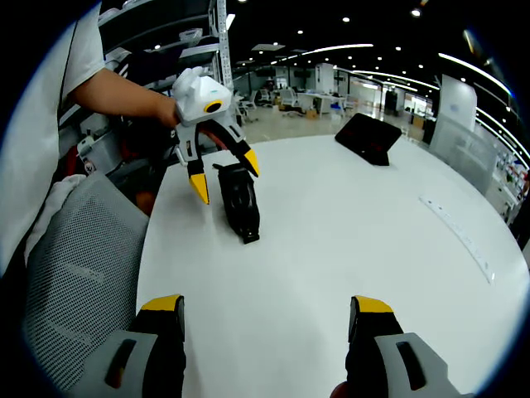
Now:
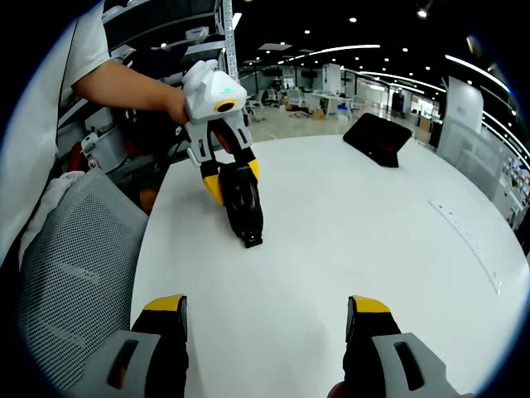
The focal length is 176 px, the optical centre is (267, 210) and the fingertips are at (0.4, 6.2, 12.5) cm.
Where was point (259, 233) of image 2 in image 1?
[256, 230]
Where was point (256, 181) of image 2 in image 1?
[252, 181]
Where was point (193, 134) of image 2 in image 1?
[182, 136]
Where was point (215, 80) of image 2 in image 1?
[203, 84]
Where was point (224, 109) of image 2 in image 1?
[212, 110]
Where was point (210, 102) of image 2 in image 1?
[200, 104]
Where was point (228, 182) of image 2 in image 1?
[226, 182]
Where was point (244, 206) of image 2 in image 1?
[242, 204]
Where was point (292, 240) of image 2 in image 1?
[288, 237]
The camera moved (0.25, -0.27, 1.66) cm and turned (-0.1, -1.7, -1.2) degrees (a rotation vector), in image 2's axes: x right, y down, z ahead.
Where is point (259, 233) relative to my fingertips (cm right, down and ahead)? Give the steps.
In image 1: (256, 230)
Lens distortion: small
Corrected for the turn = (256, 230) rotated by (0.1, 1.7, 1.2) degrees = (261, 229)
Parallax in y = 229 − 233 = -4 px, too small to triangulate
Depth ≈ 23.5 cm
Right of the camera = (x − centre x) × depth / focal length = (259 − 267) × 23.5 / 176 = -1.1 cm
Down from the camera = (y − centre y) × depth / focal length = (233 − 210) × 23.5 / 176 = 3.1 cm
Offset = (right, down, depth) − fingertips = (-1.1, 3.1, 23.5) − (0.4, 6.2, 12.5) = (-1.5, -3.1, 11.0) cm
Is that point where the fingertips would close? no
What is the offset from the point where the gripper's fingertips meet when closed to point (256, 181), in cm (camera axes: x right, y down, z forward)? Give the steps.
In image 1: (252, 181)
Lens distortion: small
Corrected for the turn = (252, 181) rotated by (0.1, 1.7, 1.2) degrees = (258, 180)
Parallax in x = 258 − 256 = 2 px, too small to triangulate
Depth ≈ 24.2 cm
Right of the camera = (x − centre x) × depth / focal length = (256 − 267) × 24.2 / 176 = -1.5 cm
Down from the camera = (y − centre y) × depth / focal length = (181 − 210) × 24.2 / 176 = -4.0 cm
Offset = (right, down, depth) − fingertips = (-1.5, -4.0, 24.2) − (0.4, 6.2, 12.5) = (-1.9, -10.2, 11.7) cm
Is that point where the fingertips would close? no
